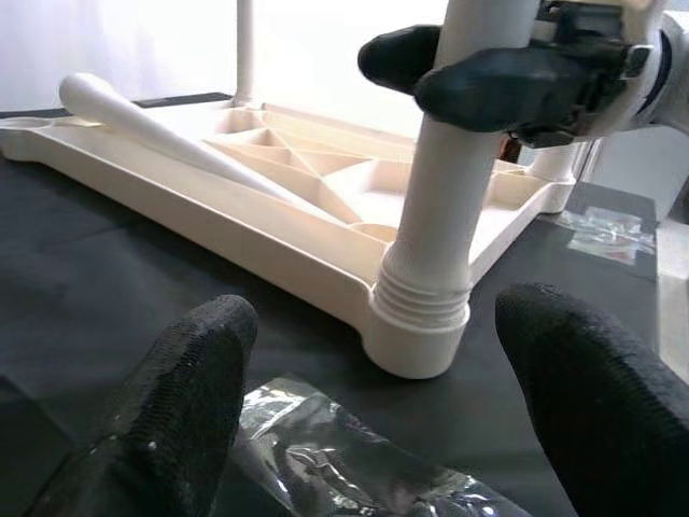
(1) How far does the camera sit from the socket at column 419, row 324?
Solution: The depth is 221 millimetres.
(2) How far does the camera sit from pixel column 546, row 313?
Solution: The depth is 83 millimetres.
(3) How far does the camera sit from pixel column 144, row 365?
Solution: The depth is 69 millimetres.
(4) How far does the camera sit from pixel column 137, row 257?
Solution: The depth is 312 millimetres.
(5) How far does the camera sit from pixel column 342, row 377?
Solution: The depth is 232 millimetres.
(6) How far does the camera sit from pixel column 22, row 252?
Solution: The depth is 301 millimetres.
